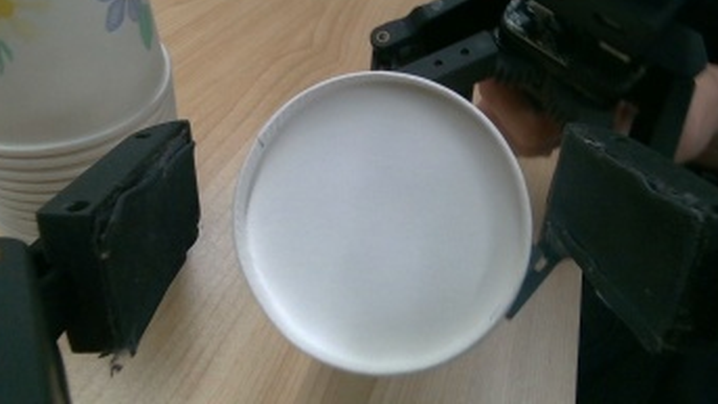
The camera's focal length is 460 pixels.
Work out how far the top paper cup seen at (34, 61) is from the camera's viewpoint. Tell me briefly.
=> Roughly 4.5 in from the viewpoint.
distance camera the white paper cup seen at (382, 220)
Tell me briefly.
=> I'd estimate 3.5 in.
For a two-finger grasp, how wide is the white paper cup seen at (382, 220)? Tell me briefly.
=> Somewhere near 2.2 in.
Find the real distance, not the image one, between the top paper cup seen at (34, 61) and the white paper cup seen at (382, 220). Tell me briefly.
=> Estimated: 3.8 in.
